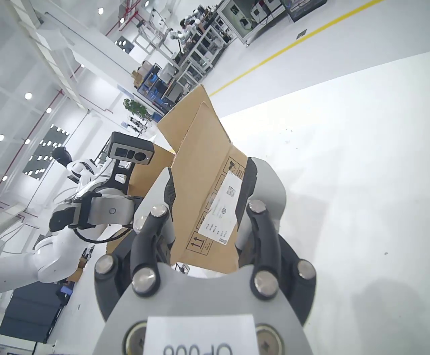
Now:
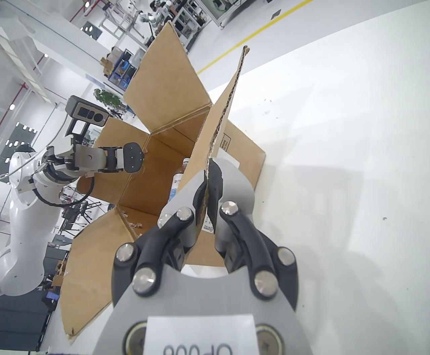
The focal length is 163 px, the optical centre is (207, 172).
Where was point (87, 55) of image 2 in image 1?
[120, 67]
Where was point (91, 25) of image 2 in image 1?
[125, 40]
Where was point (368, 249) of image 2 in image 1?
[370, 279]
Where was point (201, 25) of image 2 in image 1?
[226, 42]
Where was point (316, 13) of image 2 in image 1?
[341, 35]
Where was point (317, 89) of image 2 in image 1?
[336, 126]
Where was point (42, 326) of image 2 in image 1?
[53, 319]
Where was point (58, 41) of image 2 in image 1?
[95, 54]
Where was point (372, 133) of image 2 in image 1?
[383, 174]
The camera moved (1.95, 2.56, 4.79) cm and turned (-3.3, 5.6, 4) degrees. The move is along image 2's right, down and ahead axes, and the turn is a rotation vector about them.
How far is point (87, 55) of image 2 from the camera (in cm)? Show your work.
Match in image 1: (120, 67)
Lens distortion: too large to triangulate
Estimated depth: about 474.1 cm
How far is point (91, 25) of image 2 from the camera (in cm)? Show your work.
Match in image 1: (125, 40)
Lens distortion: too large to triangulate
Estimated depth: about 503.1 cm
